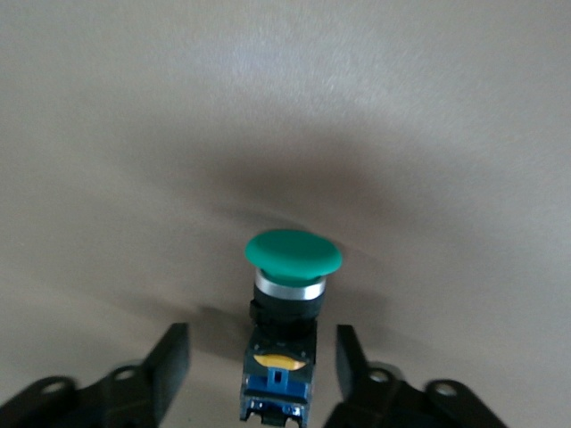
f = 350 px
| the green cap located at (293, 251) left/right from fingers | 1.3 cm right |
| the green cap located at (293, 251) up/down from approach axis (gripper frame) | 4.8 cm up |
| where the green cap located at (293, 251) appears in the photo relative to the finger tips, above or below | above |
